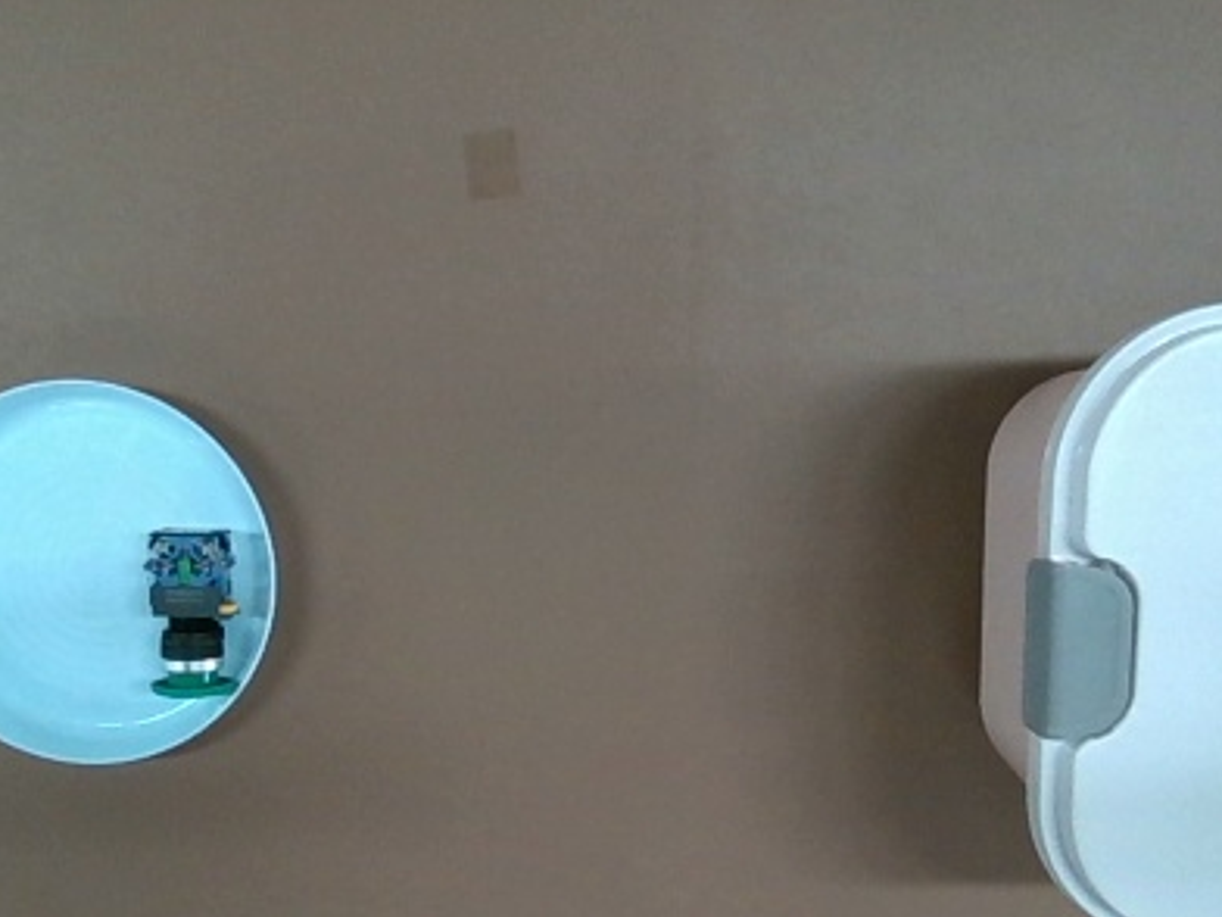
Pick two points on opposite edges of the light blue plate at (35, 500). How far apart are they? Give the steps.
True size ≈ 18.4 cm
Edges: (84, 382), (84, 762)
Size in pixels = 762 - 382 = 380 px
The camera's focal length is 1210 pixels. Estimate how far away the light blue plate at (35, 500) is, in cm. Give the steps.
Distance = focal length × true size / size in pixels = 1210 × 18.4 / 380 = 58.6 cm
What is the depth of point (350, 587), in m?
0.588
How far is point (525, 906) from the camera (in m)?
0.613
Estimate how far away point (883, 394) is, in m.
0.565
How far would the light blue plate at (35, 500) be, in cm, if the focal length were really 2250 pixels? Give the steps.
Distance = focal length × true size / size in pixels = 2250 × 18.4 / 380 = 108.9 cm
